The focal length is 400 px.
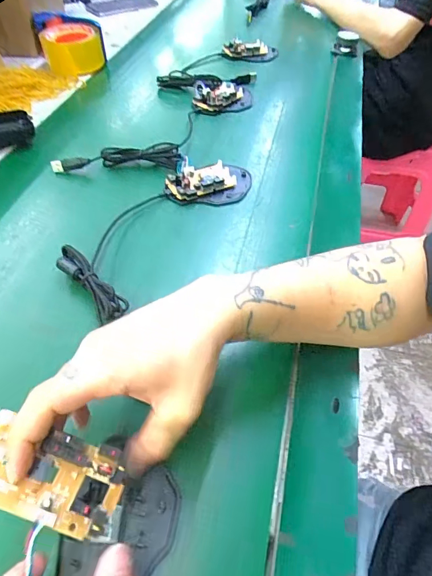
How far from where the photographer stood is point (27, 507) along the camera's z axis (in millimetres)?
213

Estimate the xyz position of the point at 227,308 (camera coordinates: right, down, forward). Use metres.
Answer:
(0.007, 0.013, 0.268)

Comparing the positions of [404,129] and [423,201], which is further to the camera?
[423,201]

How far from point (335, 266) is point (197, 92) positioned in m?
0.473

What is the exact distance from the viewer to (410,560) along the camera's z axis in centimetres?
33.7

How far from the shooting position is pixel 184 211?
47.1cm

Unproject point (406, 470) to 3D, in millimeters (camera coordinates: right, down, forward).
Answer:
(488, 468, 1035)

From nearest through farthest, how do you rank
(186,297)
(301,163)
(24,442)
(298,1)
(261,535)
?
(24,442), (186,297), (261,535), (301,163), (298,1)

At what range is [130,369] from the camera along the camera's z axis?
232 mm

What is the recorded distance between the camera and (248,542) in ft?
1.012

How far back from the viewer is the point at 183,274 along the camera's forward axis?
1.356 ft

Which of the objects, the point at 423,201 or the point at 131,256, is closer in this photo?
the point at 131,256

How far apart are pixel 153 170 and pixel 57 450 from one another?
1.286 ft

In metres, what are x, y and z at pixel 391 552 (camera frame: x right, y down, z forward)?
(0.155, 0.233, 0.356)

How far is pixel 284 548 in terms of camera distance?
0.257 metres

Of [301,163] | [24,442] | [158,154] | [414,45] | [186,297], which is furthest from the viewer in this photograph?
[414,45]

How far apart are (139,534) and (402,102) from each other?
114.3 cm

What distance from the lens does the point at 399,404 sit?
1.150 m

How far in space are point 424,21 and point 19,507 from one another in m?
1.041

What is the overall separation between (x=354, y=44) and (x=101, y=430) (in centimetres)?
88.6

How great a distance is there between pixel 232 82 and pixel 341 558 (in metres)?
0.668

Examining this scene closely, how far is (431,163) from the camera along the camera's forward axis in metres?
1.172

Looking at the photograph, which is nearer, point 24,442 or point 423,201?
point 24,442
